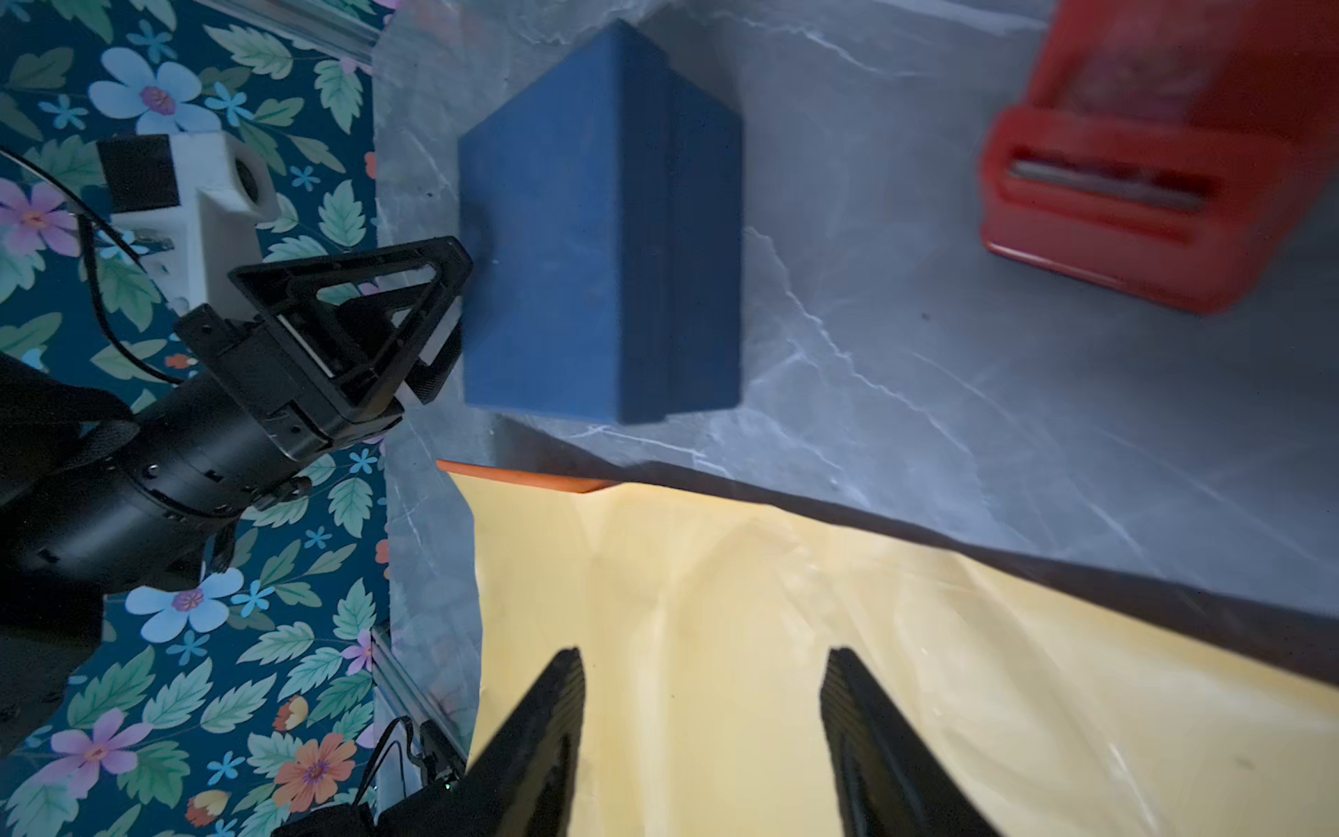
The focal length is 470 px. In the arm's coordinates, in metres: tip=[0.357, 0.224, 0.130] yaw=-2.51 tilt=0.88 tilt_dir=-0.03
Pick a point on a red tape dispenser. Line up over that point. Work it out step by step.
Red tape dispenser: pixel (1160, 161)
Where the gripper would land: (900, 551)
Error right in the picture ≈ 0.069 m
Error up in the picture ≈ 0.089 m
Picture right, in the arm's axes = (cos(yaw), sin(yaw)) = (cos(-2.51), sin(-2.51)) = (-0.807, -0.590)
Picture up, in the arm's axes = (-sin(yaw), cos(yaw)) = (0.590, -0.807)
Move = error right × picture right + error up × picture up = 0.069 × (-0.807, -0.590) + 0.089 × (0.590, -0.807) = (-0.003, -0.113) m
Goal = tip + move = (0.357, 0.224) + (-0.003, -0.113) = (0.354, 0.111) m
Distance to move = √((-0.003)² + (-0.113)²) = 0.113 m
Lined up before the move (within 0.02 m)? 0.113 ≥ 0.02, so no
